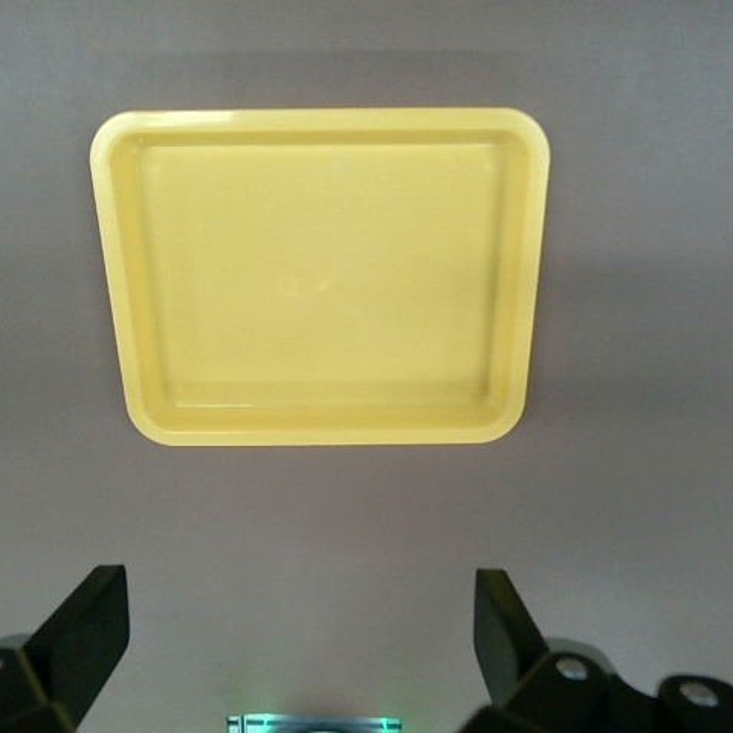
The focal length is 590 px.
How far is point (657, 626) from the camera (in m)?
0.607
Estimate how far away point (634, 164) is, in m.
0.449
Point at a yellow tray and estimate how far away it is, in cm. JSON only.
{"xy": [321, 435], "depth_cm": 50.4}
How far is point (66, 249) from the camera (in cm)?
47.5
